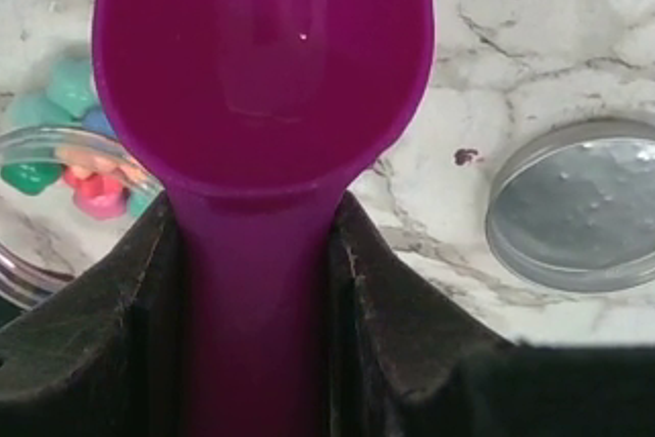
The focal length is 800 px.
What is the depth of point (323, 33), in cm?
14.6
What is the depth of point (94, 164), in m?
0.29
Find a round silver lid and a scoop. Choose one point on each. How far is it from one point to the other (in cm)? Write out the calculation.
Round silver lid: pixel (605, 205), depth ≈ 31.5 cm
Scoop: pixel (264, 21), depth ≈ 14.8 cm
Offset in the image plane ≈ 13.8 cm
Depth offset = 31.5 - 14.8 = 16.7 cm
Straight-line distance = sqrt(offset in the image plane^2 + depth offset^2) = sqrt(13.8^2 + 16.7^2) = 21.7 cm
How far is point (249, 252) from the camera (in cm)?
12.1
